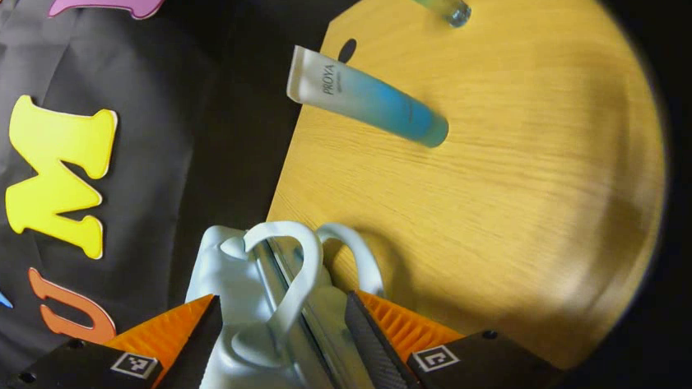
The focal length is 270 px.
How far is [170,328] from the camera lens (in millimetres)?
82

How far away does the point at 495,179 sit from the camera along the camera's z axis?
0.163m

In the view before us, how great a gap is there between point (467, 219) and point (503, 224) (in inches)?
1.20

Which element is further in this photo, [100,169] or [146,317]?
[146,317]

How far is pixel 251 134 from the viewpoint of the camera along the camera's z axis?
44.7 centimetres

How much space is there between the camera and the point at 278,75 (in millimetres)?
438

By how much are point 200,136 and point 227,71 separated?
148mm

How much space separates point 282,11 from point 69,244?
29.21 inches

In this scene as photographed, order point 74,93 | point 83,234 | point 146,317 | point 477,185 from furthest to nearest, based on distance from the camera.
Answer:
point 146,317 → point 83,234 → point 74,93 → point 477,185

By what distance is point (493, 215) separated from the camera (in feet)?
0.525

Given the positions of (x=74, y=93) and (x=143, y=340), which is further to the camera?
(x=74, y=93)

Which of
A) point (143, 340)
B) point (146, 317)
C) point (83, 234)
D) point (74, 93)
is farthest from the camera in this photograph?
point (146, 317)

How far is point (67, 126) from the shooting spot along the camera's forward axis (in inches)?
10.25

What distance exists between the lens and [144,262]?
40.6 centimetres

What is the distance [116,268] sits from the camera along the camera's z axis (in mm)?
378

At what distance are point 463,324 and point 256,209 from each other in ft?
1.442

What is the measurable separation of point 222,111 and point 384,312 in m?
0.442

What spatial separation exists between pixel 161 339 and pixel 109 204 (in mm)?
465

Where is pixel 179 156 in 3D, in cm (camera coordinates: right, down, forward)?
(-29.3, -7.7, 39.3)

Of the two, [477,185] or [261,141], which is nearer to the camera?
[477,185]

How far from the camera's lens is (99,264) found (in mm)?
356

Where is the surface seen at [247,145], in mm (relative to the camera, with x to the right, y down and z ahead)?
(-180, -103, 449)

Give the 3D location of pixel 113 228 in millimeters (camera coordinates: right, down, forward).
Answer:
(-448, 84, 360)
